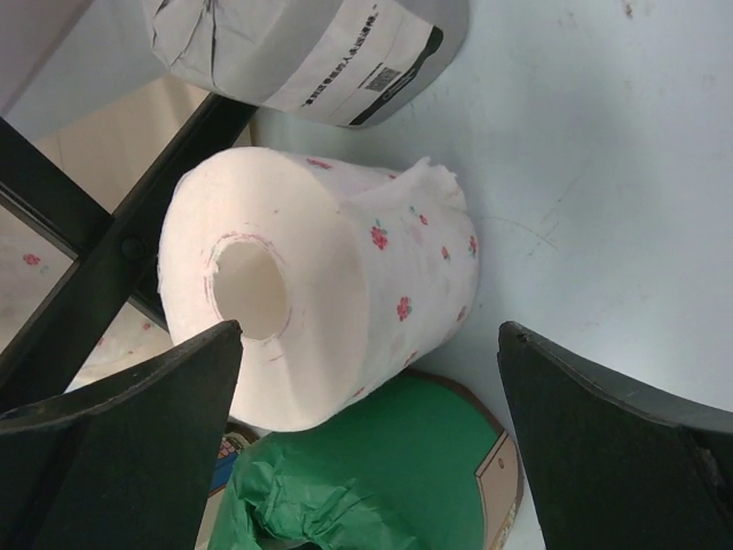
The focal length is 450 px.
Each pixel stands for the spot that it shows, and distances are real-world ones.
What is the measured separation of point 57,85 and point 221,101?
0.32 m

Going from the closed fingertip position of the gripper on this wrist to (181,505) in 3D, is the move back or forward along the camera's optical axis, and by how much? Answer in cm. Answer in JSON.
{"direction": "back", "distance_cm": 4.8}

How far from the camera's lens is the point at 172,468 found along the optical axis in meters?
0.10

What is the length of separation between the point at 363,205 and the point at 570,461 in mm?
93

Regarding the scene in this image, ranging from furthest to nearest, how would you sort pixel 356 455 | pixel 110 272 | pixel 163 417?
pixel 110 272, pixel 356 455, pixel 163 417

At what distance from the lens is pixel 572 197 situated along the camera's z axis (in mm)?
207

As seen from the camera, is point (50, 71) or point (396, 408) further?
point (50, 71)

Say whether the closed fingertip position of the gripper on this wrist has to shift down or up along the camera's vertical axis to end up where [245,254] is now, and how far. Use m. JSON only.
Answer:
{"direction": "up", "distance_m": 0.026}

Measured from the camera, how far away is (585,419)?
88 millimetres

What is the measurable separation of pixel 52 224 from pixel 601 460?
0.719 feet

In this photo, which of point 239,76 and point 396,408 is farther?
point 396,408

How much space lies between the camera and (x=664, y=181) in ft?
0.61

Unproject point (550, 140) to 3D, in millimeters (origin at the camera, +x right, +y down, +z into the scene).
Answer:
(84, -65, 209)

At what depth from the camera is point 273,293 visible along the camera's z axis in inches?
6.58

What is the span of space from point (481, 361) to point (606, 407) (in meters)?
0.16

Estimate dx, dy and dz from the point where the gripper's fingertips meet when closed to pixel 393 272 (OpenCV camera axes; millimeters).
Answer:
(9, -19, 7)

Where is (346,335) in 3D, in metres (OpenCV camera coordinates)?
(-0.008, 0.019, 0.148)

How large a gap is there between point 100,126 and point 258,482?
344 mm

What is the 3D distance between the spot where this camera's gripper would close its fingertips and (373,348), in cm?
0.8

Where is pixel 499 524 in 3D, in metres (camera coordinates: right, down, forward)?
(0.057, 0.110, 0.199)

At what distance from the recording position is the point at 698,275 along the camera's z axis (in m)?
0.18

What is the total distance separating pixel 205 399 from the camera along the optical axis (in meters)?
0.12

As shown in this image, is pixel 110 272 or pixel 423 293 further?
pixel 110 272

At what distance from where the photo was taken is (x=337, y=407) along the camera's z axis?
15.5cm

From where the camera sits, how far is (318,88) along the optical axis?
0.19 m

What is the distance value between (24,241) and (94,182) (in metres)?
0.11

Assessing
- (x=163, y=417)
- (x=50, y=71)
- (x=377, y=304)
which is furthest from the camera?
(x=50, y=71)
